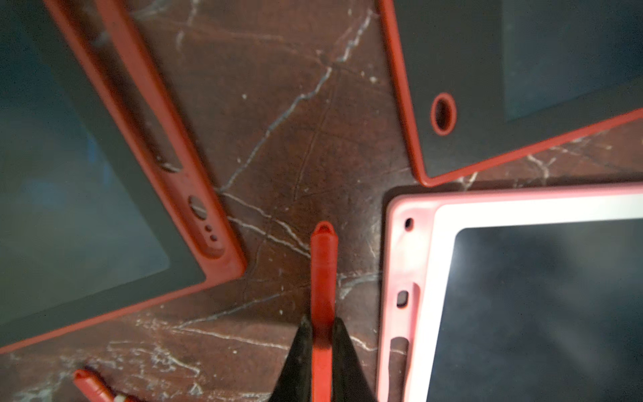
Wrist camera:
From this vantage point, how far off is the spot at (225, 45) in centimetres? 6.4
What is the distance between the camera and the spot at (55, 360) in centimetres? 10.5
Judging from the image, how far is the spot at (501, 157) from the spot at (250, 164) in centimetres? 8.2
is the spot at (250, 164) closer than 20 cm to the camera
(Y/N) Y
